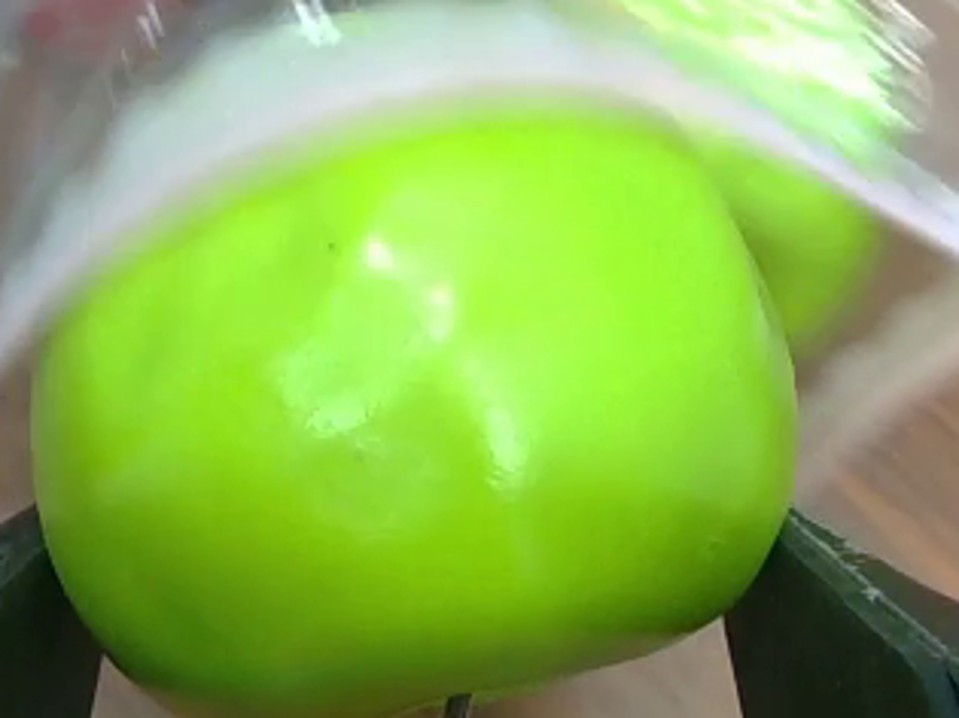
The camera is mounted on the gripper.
Input: To get the green apple onto the bag at (10, 50), is the required image direction down or up?
Output: up
Input: Is the green apple on the right-hand or left-hand side of the bag at (10, 50) in this picture?
Output: right
Input: Would the robot find the green apple too wide for its fingers, which open to 13 cm? Return a boolean.
Output: false
